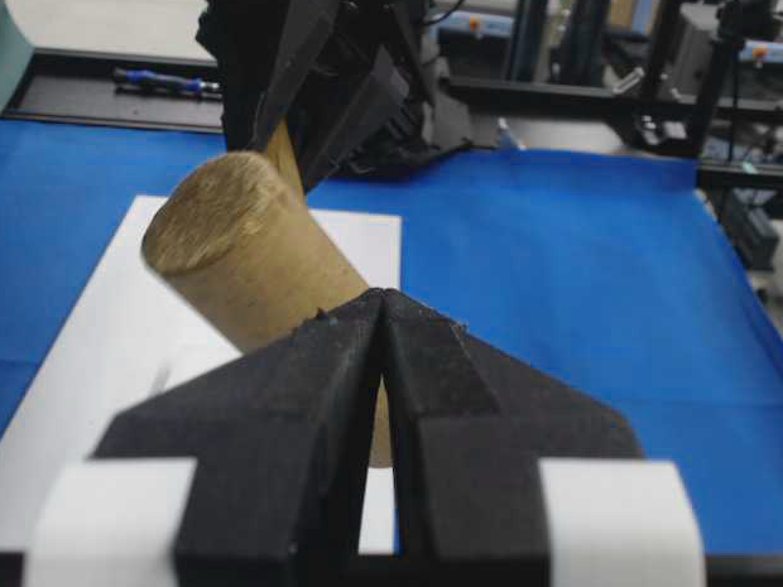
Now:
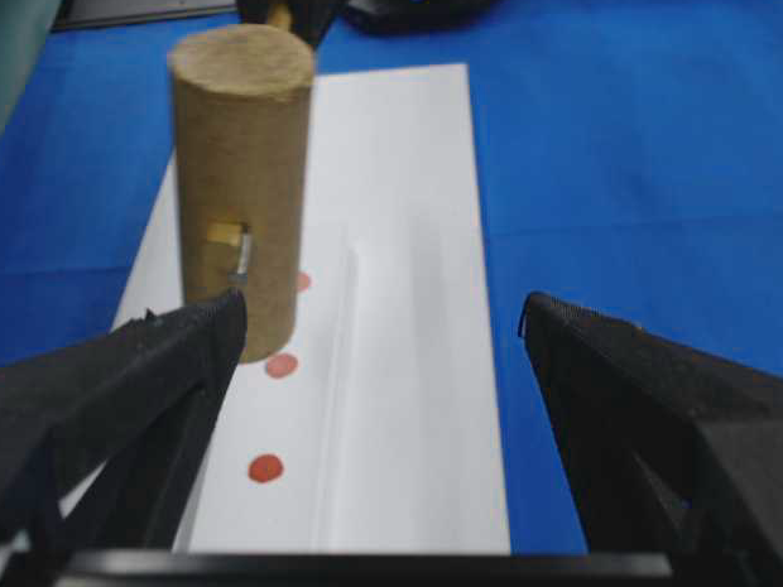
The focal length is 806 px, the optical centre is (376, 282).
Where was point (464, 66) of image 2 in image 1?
[399, 218]
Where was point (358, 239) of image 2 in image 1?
hidden
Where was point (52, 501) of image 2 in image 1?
on the gripper
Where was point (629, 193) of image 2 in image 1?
[540, 362]
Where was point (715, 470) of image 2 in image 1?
on the gripper
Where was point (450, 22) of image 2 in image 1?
[390, 175]
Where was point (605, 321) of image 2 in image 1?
on the gripper
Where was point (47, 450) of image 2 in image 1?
on the gripper
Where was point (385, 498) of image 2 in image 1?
out of view
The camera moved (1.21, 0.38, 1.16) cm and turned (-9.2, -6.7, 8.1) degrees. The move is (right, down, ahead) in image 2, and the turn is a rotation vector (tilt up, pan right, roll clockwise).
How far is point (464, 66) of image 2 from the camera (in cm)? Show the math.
Same point in image 1: (399, 218)
Lens distortion: small
Without the rotation = (399, 218) rotated by (9.2, 6.7, -8.1) degrees = (477, 74)
Shift in x = 477 - 464 = 13 px
Pixels from centre = 477 - 376 = 101 px
Depth = (focal length * move right - pixels from centre * move ahead) / shift = (806 * 1.21 - 101 * 1.16) / 13 = (975.26 - 117.16) / 13 = 858.1 / 13 = 66.0 cm
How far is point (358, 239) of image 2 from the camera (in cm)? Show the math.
Same point in image 1: hidden, so can't triangulate
Depth ≈ 52.0 cm
